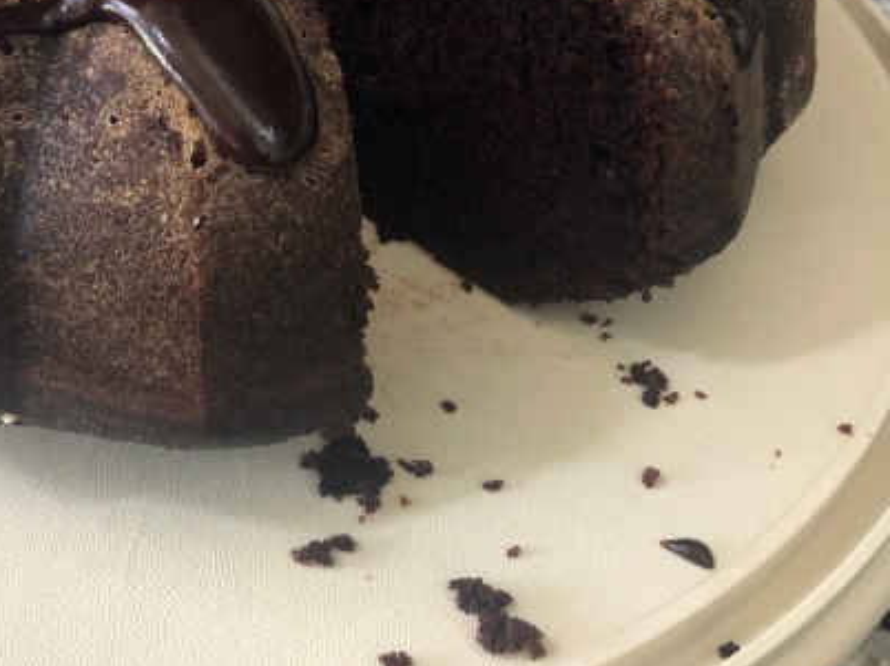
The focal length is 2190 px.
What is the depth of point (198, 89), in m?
0.391
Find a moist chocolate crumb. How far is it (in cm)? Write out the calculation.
Position in the image: (348, 470)
Edges: (311, 450), (381, 490)
Size in the image = √((381 − 311)² + (490 − 450)²) = 81 px
True size ≈ 1.6 cm
Distance = focal length × true size ÷ size in the image = 2190 × 1.6 ÷ 81 = 43.3 cm
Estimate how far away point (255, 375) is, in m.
0.404
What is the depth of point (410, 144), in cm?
48.1
